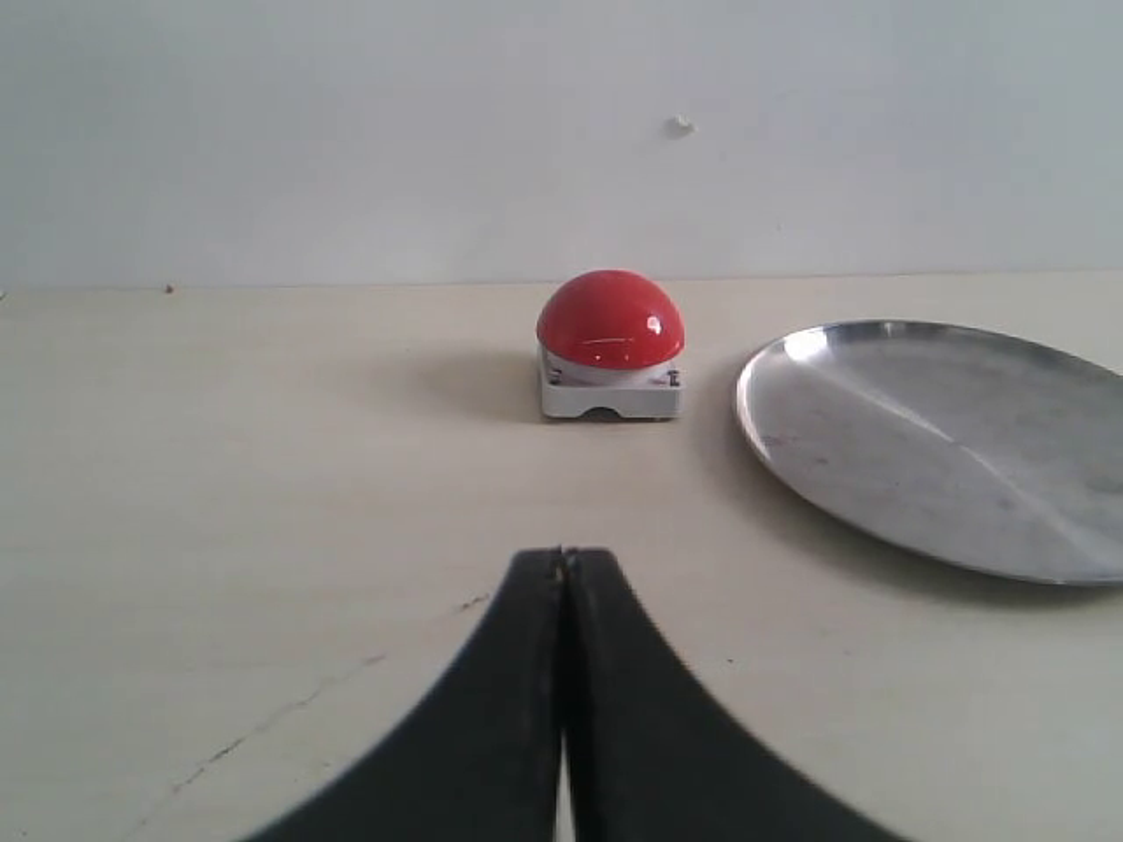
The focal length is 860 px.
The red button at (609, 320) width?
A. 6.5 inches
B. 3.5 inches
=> B.
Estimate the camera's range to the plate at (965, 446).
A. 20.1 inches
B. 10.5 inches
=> A.
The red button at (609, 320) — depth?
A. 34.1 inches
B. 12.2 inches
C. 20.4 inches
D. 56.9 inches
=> C.
